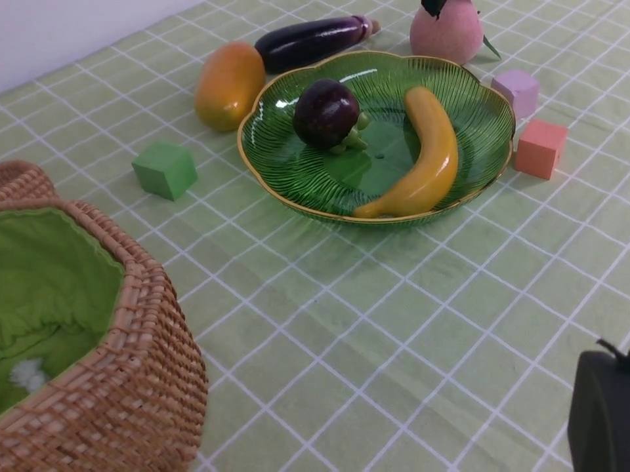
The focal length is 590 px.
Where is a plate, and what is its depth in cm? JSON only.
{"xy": [322, 182], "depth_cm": 53.4}
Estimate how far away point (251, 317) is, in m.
0.446
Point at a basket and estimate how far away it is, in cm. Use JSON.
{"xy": [112, 418], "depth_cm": 28.4}
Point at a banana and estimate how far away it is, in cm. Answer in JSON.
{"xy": [419, 191], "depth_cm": 48.2}
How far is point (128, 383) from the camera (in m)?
0.284
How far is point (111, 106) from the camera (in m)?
0.643
